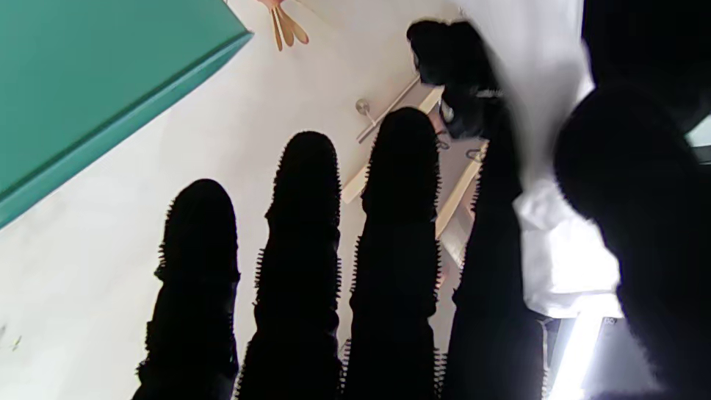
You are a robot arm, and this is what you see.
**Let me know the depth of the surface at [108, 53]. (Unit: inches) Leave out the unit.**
8.6

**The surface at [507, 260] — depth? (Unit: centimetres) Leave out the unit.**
9.8

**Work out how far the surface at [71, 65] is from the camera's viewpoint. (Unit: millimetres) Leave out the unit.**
212

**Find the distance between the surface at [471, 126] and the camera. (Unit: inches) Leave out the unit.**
7.3

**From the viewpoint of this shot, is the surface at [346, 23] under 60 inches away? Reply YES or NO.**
YES

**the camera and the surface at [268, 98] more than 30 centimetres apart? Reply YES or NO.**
YES

